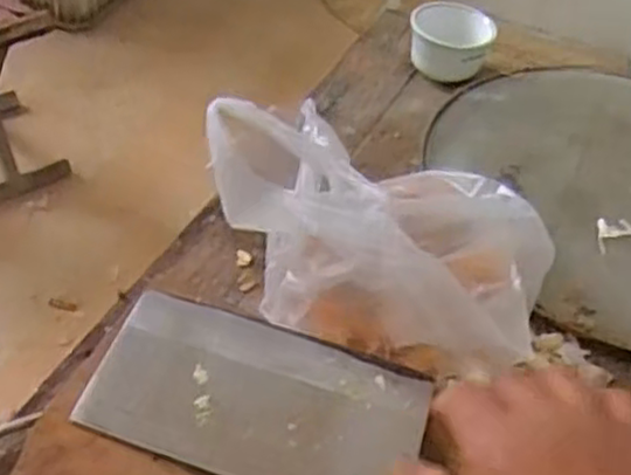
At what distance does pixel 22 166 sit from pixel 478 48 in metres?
0.834

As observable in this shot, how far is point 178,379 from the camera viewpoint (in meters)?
0.496

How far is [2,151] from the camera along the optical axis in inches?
51.77

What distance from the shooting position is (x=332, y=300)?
52.2cm

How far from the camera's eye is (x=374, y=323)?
520 mm

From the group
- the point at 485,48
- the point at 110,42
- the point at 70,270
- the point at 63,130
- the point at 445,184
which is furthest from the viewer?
the point at 110,42

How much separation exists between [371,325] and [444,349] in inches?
1.82

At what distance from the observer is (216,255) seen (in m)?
0.615

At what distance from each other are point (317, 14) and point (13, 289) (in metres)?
1.078

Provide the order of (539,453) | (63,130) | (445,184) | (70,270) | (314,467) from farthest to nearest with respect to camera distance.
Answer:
(63,130), (70,270), (445,184), (314,467), (539,453)

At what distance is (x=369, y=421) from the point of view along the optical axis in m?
0.480

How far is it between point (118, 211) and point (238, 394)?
2.791 feet

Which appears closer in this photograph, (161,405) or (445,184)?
(161,405)

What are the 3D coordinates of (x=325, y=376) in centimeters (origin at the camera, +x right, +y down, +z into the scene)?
(0.6, 8.2, 50.1)

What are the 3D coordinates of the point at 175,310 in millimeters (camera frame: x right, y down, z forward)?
(-88, 46, 530)

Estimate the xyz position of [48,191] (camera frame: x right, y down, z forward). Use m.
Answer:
(-0.426, -0.073, 1.324)

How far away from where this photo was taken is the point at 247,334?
0.522 m

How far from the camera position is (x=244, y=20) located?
1908mm

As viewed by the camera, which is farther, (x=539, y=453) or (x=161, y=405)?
(x=161, y=405)

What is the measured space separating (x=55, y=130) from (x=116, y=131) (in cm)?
10.8

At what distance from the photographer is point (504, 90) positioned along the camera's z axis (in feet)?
2.449

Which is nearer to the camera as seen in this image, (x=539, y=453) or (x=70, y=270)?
(x=539, y=453)

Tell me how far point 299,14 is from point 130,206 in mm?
847
